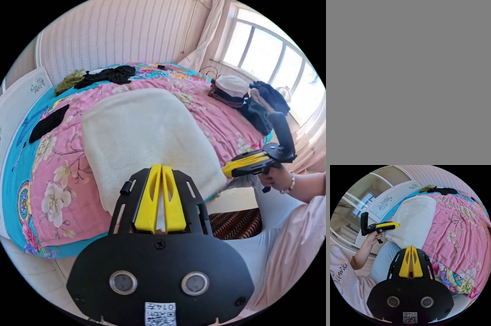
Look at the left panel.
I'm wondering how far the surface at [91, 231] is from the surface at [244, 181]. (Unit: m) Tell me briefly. Taking depth into account, the surface at [244, 181] and the surface at [91, 231] are 0.756m apart.
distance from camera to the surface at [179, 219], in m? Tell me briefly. The surface at [179, 219] sits 0.063m from the camera.
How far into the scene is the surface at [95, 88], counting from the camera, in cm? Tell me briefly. In this image, the depth of the surface at [95, 88] is roughly 50.5cm.
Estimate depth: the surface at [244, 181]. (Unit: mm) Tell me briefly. Looking through the camera, the surface at [244, 181] is about 499mm away.
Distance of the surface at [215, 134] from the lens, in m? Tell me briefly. Looking through the camera, the surface at [215, 134] is about 0.381m away.
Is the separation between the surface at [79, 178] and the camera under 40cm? Yes.
